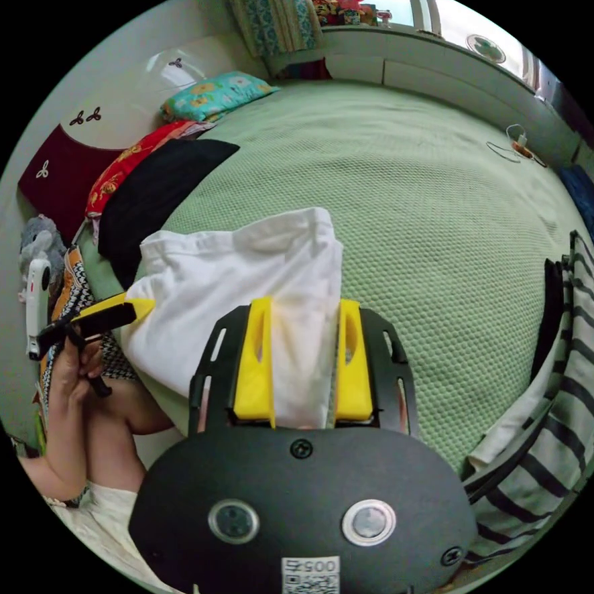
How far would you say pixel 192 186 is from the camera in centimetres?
32.5

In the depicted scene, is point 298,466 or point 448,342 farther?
point 448,342

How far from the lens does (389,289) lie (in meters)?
0.176

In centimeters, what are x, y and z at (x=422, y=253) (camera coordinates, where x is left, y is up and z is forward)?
(-14.2, 5.2, 18.2)

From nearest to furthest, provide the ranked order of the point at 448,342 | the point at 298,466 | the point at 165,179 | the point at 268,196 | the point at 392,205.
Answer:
the point at 298,466, the point at 448,342, the point at 392,205, the point at 268,196, the point at 165,179

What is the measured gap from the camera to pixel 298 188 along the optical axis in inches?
10.05

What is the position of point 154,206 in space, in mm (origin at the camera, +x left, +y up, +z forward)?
(304, 195, 307)

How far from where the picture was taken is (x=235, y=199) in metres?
0.278

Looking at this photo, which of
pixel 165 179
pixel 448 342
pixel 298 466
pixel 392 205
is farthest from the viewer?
pixel 165 179

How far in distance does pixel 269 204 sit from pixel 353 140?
239mm

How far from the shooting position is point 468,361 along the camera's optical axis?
0.422ft

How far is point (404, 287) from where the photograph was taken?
0.569 ft

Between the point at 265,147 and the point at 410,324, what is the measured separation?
43.2cm

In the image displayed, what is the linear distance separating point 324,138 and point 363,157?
0.390 ft

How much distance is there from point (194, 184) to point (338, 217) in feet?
1.065

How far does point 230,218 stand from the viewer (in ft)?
0.863

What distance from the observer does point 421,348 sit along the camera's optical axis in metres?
0.149

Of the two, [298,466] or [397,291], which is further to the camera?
[397,291]

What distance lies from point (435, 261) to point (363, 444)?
8.26 inches

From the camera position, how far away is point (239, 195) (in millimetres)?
280

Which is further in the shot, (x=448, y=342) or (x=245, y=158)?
(x=245, y=158)

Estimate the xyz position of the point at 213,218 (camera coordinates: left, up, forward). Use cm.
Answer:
(13.5, 12.6, 27.3)

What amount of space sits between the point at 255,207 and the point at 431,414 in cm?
33.4
